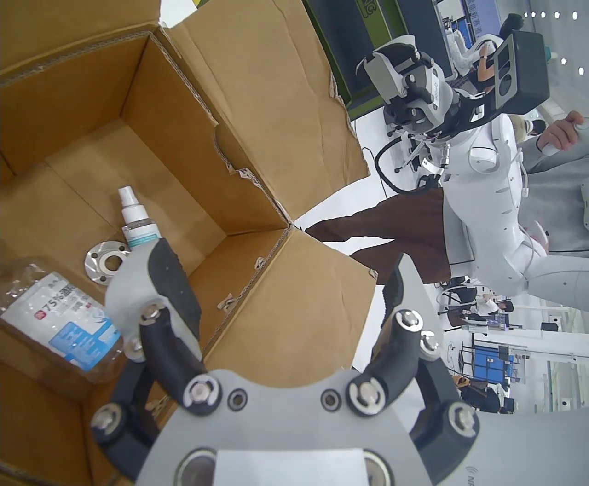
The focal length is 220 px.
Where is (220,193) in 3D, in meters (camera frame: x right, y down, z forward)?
(-0.080, -0.064, 0.267)

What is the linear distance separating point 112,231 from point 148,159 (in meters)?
0.100

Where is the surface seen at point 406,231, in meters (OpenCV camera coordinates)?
(0.446, -0.052, 0.810)

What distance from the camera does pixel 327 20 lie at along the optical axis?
0.922 m

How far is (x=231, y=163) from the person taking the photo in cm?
22.0

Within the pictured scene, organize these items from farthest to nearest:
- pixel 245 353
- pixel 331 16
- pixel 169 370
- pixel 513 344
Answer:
pixel 513 344 → pixel 331 16 → pixel 245 353 → pixel 169 370

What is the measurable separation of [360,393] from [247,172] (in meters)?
0.202

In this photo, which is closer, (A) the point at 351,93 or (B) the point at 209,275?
(B) the point at 209,275

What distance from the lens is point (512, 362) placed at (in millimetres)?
3845

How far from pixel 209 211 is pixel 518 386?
615.3cm

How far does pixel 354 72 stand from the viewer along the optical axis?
1.033 metres

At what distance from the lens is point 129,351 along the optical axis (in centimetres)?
7.5

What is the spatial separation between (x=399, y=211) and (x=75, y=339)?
929mm

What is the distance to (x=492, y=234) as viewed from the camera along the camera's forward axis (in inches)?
14.86

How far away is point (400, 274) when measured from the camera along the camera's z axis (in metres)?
0.104

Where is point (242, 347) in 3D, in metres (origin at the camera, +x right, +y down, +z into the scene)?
(-0.033, 0.078, 0.167)

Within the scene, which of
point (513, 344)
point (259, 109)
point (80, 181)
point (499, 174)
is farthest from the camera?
point (513, 344)

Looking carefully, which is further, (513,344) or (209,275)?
(513,344)

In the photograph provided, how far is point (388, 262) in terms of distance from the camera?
33.94 inches

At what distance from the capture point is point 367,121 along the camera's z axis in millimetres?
2092

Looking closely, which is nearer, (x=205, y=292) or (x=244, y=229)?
(x=205, y=292)

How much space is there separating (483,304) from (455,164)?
15.287ft

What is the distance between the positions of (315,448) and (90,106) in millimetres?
285
